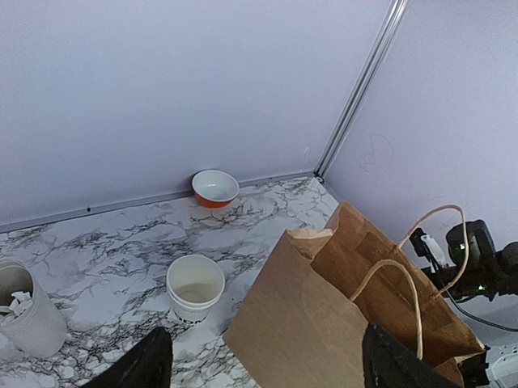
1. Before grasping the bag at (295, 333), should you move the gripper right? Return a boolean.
True
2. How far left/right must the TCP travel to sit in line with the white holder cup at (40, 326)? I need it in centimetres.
Left 32.2 cm.
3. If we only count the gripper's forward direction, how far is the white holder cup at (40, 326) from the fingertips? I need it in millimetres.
108 mm.
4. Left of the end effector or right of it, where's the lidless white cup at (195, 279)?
Left.
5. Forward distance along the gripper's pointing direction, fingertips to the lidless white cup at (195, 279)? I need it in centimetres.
27.7 cm.
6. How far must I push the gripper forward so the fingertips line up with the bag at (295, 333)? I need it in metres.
0.128 m.
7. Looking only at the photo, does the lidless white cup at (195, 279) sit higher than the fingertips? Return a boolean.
True.
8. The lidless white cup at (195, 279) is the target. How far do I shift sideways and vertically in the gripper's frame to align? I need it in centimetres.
Left 11.6 cm and down 21.5 cm.
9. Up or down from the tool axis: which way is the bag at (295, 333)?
Down.
